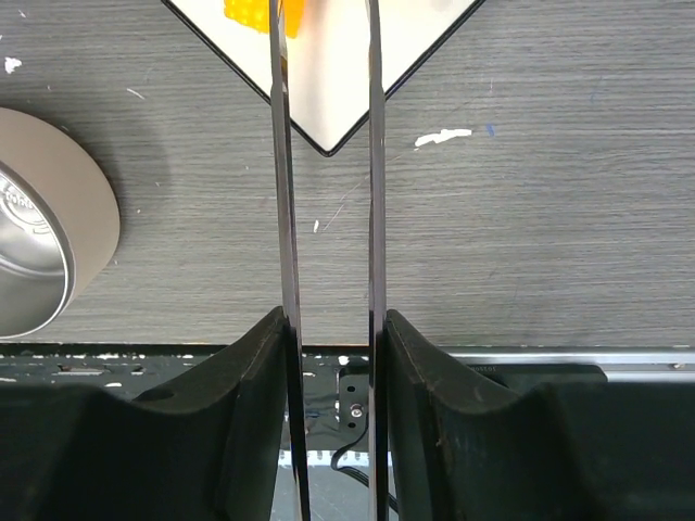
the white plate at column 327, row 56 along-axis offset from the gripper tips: 12.5 centimeters.
